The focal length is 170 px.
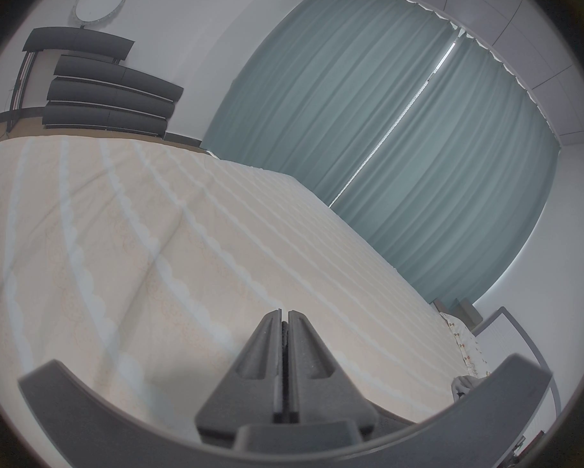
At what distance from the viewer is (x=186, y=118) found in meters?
1.334

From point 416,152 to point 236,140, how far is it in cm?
168.0

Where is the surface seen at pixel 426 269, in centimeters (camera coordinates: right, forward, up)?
(115.9, 118.8, -30.4)

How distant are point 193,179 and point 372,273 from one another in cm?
61.8

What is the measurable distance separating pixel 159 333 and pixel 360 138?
149.4 centimetres

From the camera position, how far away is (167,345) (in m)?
0.095

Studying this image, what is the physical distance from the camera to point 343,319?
0.260 m

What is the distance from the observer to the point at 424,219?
3.647ft

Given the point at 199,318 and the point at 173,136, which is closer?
the point at 199,318

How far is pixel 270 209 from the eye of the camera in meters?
0.430

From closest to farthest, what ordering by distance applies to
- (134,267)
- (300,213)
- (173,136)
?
(134,267), (300,213), (173,136)

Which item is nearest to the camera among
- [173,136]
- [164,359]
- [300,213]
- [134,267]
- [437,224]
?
[164,359]

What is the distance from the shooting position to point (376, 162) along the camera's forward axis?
1.152 meters

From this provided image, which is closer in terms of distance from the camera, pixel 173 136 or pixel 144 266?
pixel 144 266

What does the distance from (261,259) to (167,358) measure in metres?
0.181

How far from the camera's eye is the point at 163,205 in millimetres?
195

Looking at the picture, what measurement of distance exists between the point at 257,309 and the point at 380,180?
1.329 metres

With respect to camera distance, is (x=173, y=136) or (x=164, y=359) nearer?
(x=164, y=359)

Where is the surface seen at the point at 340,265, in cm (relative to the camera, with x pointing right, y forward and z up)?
(12.9, 43.5, -8.4)

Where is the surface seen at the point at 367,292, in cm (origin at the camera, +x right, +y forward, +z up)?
(20.3, 41.3, -15.6)

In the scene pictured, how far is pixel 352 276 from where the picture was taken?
1.415 feet

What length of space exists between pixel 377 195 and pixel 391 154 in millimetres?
338

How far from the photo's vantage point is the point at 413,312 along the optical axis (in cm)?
55.0
